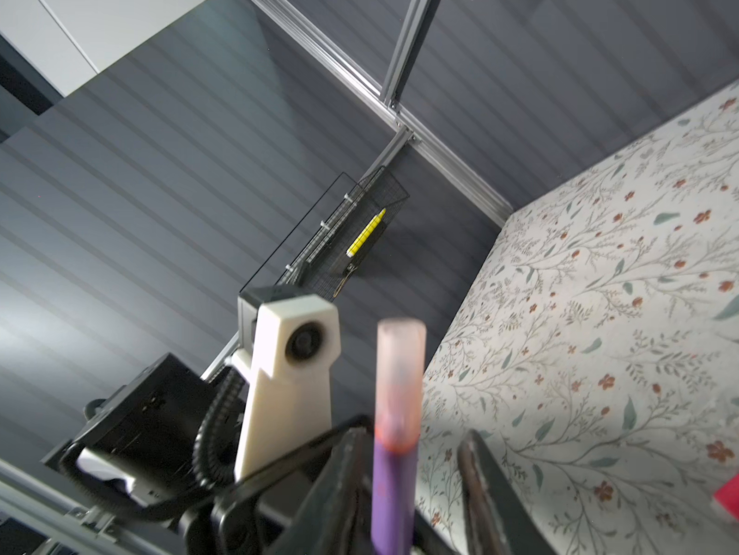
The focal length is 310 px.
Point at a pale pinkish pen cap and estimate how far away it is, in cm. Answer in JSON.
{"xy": [400, 332], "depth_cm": 8.9}
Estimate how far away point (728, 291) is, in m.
0.270
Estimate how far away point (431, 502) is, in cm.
43.0
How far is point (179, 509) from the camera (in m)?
0.156
